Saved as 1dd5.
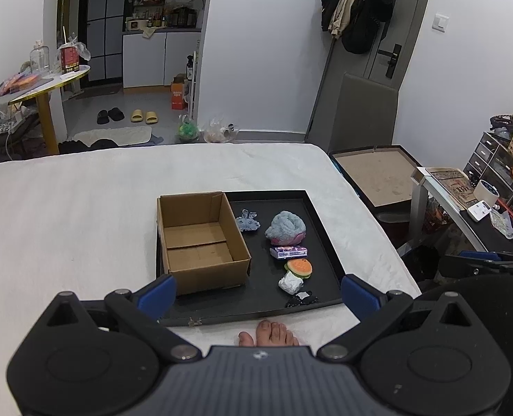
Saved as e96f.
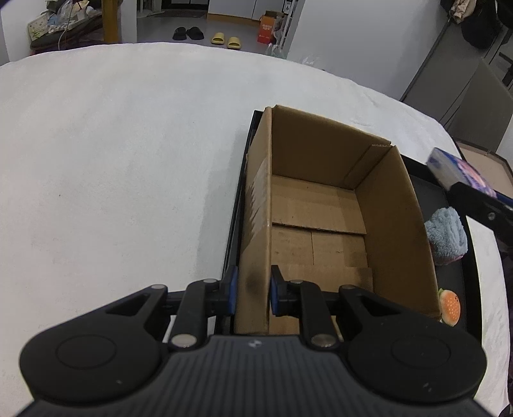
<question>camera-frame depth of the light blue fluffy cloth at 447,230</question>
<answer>245 mm</answer>
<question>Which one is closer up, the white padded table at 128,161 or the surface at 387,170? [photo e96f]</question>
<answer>The surface at 387,170</answer>
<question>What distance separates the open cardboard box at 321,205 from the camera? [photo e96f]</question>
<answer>265 mm</answer>
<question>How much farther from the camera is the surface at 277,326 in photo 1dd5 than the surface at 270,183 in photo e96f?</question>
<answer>325 mm</answer>
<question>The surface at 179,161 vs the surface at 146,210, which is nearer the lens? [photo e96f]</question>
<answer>The surface at 146,210</answer>
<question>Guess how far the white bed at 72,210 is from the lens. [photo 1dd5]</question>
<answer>603 mm</answer>
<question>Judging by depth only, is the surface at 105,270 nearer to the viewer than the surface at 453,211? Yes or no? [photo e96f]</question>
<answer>Yes</answer>
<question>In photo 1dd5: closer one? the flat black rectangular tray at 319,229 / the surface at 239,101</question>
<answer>The flat black rectangular tray at 319,229</answer>
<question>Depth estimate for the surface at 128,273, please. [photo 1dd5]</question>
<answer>503 mm</answer>
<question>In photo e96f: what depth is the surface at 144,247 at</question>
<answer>227 mm</answer>
